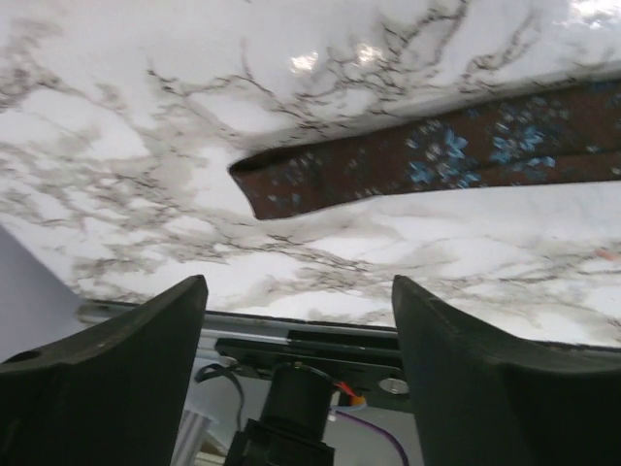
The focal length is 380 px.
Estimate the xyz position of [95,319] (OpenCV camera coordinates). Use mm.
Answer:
(-261, 98, 452)

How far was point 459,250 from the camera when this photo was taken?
0.740 feet

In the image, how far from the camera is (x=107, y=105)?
0.701ft

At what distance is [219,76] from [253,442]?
267 mm

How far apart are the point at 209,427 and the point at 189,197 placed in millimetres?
560

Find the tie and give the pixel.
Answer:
(388,165)

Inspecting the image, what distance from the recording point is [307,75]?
172 millimetres

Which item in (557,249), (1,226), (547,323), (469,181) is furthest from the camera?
(1,226)

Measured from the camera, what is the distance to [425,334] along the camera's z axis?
0.347 ft

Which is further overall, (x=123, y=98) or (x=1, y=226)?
(x=1, y=226)

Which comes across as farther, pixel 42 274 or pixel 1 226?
pixel 42 274

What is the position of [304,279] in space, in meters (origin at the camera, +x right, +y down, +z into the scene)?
(-0.007, 0.031, 0.287)

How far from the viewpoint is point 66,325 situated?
45.0 centimetres

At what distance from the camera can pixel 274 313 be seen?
0.335m

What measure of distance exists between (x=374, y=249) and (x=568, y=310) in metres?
0.128

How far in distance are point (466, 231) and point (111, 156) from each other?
8.82 inches

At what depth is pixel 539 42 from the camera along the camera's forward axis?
0.140m

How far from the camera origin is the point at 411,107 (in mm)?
170
